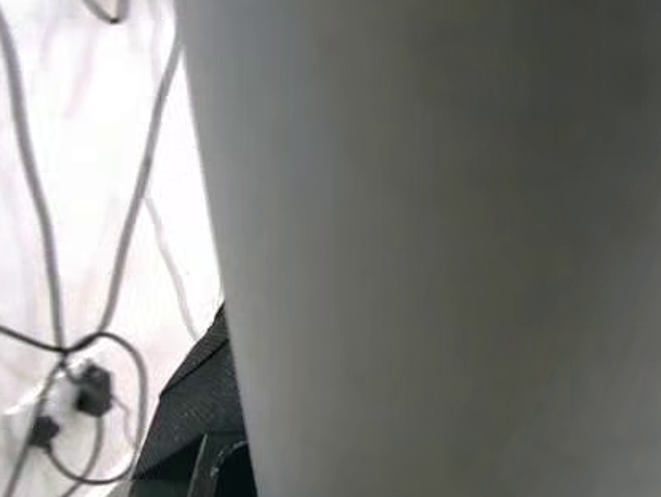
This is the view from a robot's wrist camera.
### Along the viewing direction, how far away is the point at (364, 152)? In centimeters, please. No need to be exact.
6 cm

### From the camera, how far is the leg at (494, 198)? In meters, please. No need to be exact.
0.05 m

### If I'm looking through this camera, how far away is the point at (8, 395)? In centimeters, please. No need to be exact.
76 cm

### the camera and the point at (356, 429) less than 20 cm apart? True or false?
True

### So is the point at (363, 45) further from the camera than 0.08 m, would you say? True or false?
False

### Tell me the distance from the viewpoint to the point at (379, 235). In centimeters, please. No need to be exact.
6 cm

